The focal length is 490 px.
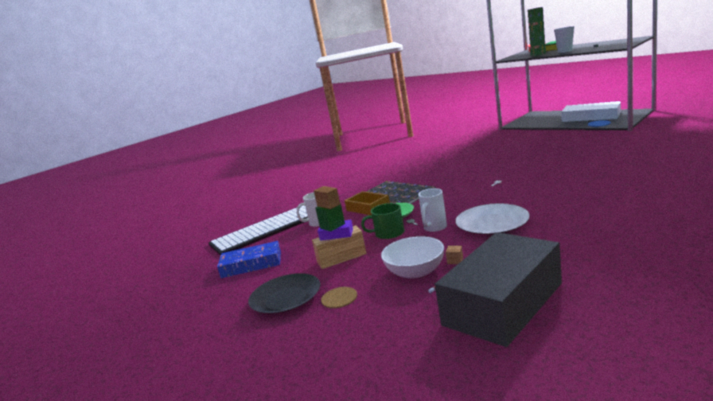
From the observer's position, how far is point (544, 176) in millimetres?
1666

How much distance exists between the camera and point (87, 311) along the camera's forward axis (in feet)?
4.490

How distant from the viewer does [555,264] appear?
1016 millimetres

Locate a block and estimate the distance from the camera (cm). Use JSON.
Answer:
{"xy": [330, 217], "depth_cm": 130.1}

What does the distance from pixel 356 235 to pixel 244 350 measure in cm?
44.3

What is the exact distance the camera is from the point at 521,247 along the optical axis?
1.030 meters

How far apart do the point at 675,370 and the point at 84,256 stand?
1.810 meters

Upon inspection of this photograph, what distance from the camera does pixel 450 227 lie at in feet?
4.675

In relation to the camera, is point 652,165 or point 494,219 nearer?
point 494,219

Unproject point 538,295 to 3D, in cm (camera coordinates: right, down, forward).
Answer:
(35.9, 18.8, 97.2)

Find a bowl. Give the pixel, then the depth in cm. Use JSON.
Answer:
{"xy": [413, 255], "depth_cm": 127.2}

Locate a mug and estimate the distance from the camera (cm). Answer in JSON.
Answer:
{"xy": [432, 209], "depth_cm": 140.0}

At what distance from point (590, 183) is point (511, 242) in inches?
24.86

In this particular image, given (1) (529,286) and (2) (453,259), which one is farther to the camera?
(2) (453,259)

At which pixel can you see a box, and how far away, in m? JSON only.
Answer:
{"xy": [249, 259], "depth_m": 1.394}

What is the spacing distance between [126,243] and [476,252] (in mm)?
1370

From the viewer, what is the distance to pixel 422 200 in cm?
140.5

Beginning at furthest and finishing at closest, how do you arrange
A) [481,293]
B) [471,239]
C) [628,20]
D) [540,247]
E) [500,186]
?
[628,20] → [500,186] → [471,239] → [540,247] → [481,293]

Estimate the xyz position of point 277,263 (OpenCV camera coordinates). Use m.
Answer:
(-0.226, 0.181, 1.408)

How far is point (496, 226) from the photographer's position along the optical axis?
4.482 ft

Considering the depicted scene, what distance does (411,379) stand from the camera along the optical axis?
2.847 ft
